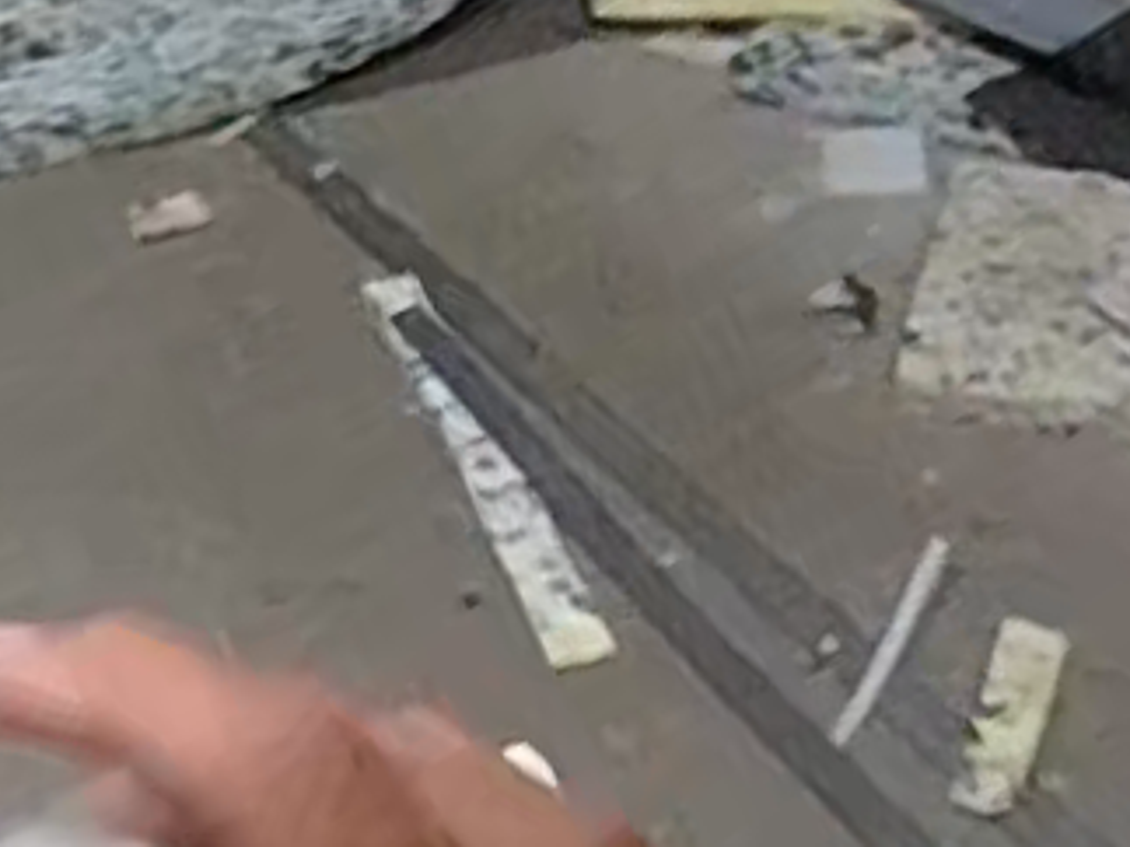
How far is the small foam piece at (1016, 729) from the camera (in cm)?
110.7
